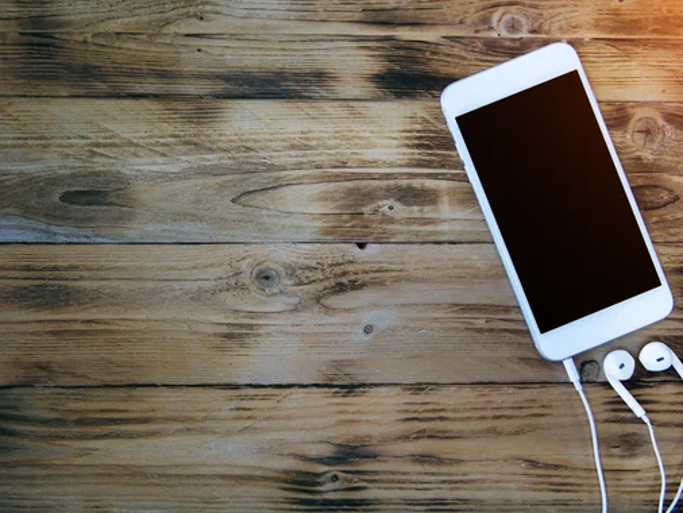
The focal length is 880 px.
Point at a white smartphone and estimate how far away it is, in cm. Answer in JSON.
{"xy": [556, 200], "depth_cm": 41.0}
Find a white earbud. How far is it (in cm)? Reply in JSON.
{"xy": [621, 373], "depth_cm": 41.0}
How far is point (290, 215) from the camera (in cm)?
41.4
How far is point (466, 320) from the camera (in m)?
0.415
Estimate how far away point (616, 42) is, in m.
0.422
